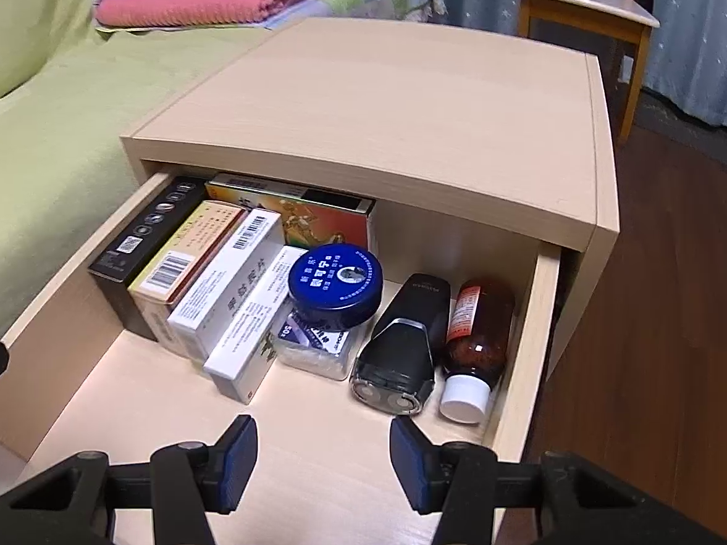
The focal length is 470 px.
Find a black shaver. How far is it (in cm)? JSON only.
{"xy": [398, 350], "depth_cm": 30.6}
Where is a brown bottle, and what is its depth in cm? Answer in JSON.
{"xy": [479, 332], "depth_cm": 30.1}
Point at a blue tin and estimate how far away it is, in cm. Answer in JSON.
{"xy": [336, 287], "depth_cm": 31.9}
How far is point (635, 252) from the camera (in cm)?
81.8
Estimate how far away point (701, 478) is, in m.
0.509
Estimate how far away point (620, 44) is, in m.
1.177
